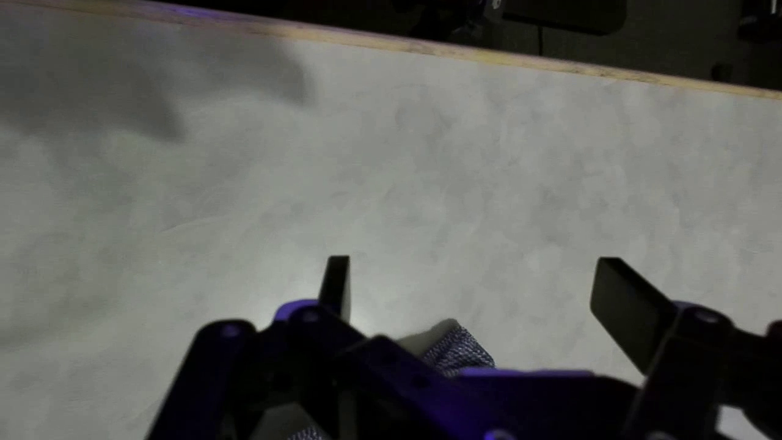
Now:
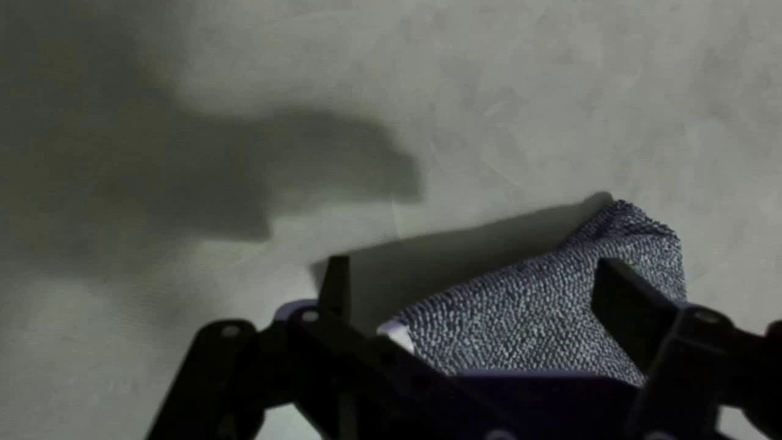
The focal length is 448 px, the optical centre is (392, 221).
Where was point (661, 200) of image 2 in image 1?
[503, 312]
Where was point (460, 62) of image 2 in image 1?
[314, 236]
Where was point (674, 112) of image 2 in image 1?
[513, 241]
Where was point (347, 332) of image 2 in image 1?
on the gripper
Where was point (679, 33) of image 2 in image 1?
[517, 178]
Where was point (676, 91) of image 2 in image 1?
[515, 224]
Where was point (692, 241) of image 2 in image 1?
[533, 340]
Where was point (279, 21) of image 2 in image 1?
[152, 233]
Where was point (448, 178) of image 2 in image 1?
hidden
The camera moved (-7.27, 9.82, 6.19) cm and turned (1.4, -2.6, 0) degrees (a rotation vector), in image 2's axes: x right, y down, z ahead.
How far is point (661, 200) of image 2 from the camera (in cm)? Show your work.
Same point in image 1: (503, 312)
Lens distortion: small
Corrected for the turn = (503, 312) rotated by (-1.4, 2.6, 0) degrees = (525, 325)
Parallax in x = 525 - 661 = -136 px
Pixels from centre = 525 - 392 = 133 px
Depth = (focal length * move right - pixels from centre * move ahead) / parallax = (448 * (-7.27) - 133 * 6.19) / (-136) = (-3256.96 - 823.27) / (-136) = -4080.23 / (-136) = 30.0 cm
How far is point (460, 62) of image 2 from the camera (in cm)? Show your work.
Same point in image 1: (314, 236)
Lens distortion: small
Corrected for the turn = (314, 236) rotated by (-1.4, 2.6, 0) degrees = (335, 247)
Parallax in y = 247 - 62 = 185 px
Pixels from centre = 247 - 221 = 26 px
Depth = (focal length * move down - pixels from centre * move ahead) / parallax = (448 * 9.82 - 26 * 6.19) / 185 = (4399.36 - 160.94) / 185 = 4238.42 / 185 = 22.9 cm
